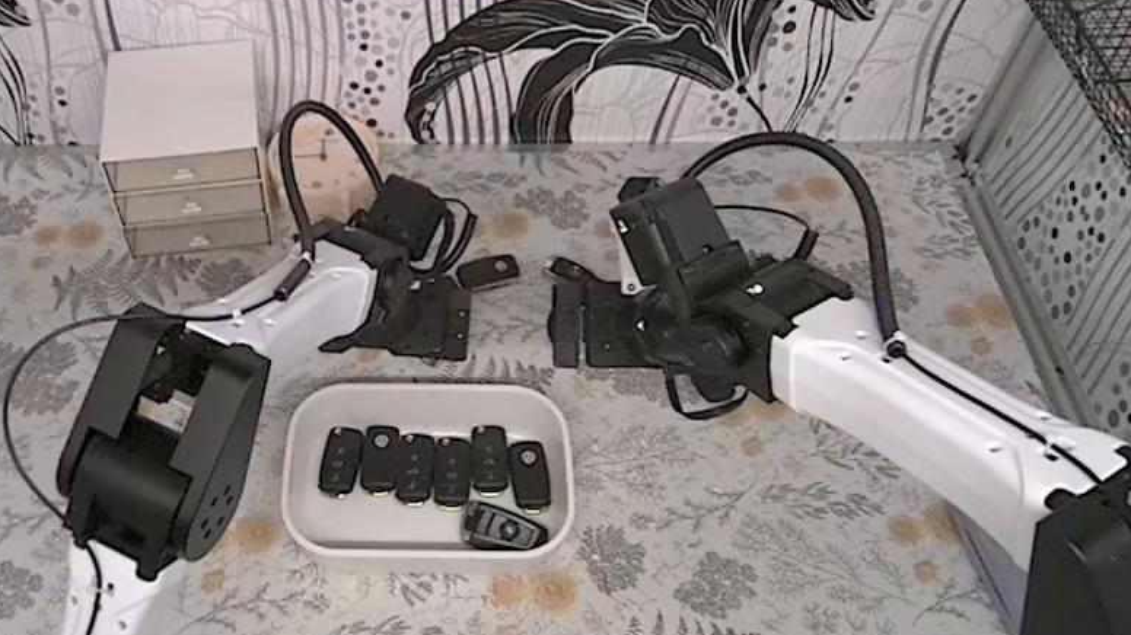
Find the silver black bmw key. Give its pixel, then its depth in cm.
(484, 522), 92.6 cm
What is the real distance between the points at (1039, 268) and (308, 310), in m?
0.884
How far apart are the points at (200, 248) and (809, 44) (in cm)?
70.1
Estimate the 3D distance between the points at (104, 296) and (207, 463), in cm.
56.4
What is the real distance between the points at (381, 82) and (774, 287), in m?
0.649
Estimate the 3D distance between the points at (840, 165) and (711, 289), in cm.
12.1
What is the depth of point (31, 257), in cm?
114.3
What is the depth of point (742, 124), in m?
1.254
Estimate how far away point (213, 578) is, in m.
0.917
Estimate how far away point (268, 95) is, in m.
1.217
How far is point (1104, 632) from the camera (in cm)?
45.4
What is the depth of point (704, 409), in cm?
74.6
